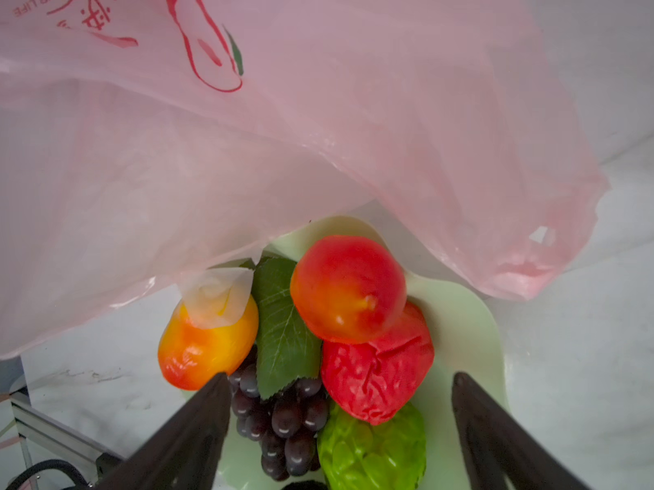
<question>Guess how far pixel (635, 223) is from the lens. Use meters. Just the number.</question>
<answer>0.147</answer>
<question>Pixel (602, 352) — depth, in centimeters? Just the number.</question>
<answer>16.7</answer>
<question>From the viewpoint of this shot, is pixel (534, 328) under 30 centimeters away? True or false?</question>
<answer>True.</answer>
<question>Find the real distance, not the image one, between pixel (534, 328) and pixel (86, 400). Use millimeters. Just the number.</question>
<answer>537</answer>
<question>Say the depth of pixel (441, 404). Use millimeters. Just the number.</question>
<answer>183</answer>
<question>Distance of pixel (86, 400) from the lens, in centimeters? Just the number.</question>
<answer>40.0</answer>
